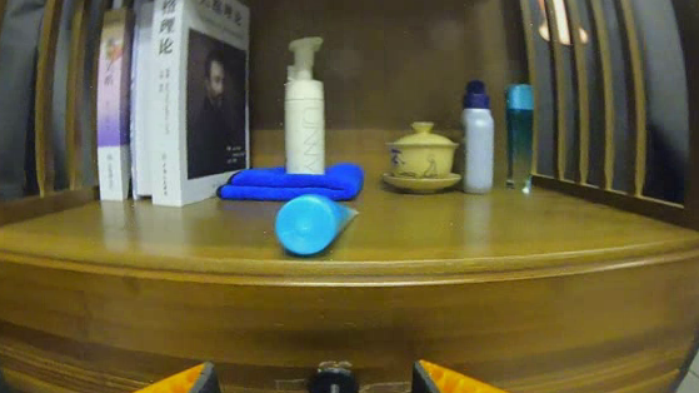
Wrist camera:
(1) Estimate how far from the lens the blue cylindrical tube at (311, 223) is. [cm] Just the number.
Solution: 20.5
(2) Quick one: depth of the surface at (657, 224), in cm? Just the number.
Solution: 26.0
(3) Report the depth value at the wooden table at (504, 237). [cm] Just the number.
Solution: 25.0
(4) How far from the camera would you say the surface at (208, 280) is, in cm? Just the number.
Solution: 19.2
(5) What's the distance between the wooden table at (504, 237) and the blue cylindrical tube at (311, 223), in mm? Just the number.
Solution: 128
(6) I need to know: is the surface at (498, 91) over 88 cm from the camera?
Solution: No
